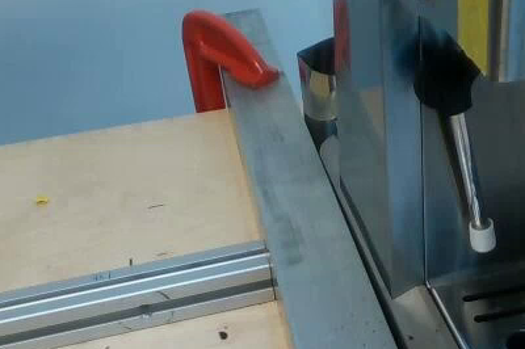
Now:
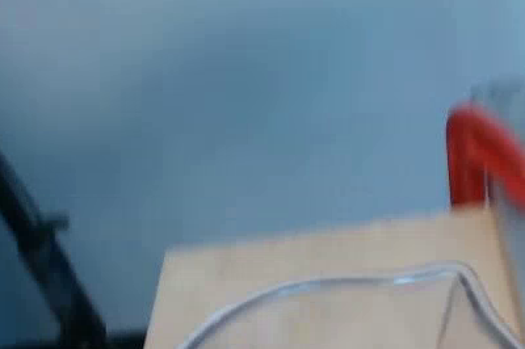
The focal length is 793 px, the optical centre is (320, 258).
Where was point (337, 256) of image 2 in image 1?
[87, 151]
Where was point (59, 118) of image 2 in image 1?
out of view
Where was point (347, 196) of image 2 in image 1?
hidden
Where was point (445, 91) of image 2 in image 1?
hidden
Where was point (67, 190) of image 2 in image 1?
out of view
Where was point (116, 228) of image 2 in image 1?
out of view
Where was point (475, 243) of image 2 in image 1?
[214, 133]
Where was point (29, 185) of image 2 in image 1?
out of view
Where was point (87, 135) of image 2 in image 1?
out of view
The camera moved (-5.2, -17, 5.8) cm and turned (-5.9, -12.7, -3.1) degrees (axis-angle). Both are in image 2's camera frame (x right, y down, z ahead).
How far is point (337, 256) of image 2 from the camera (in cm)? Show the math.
Same point in image 1: (87, 151)
Lens distortion: small
Corrected for the turn = (87, 151) rotated by (5.9, 12.7, 3.1) degrees = (275, 64)
Disparity in y = 64 - 256 = -192 px
Pixels from centre = 64 - 258 = -194 px
Depth = (focal length * move down - pixels from centre * move ahead) / disparity = (793 * (-17) - (-194) * 5.8) / (-192) = (-13481 - (-1125.2)) / (-192) = -12355.8 / (-192) = 64.4 cm
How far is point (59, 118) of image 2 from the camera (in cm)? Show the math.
Same point in image 1: out of view, so can't triangulate
Depth by eye ~ 120.4 cm
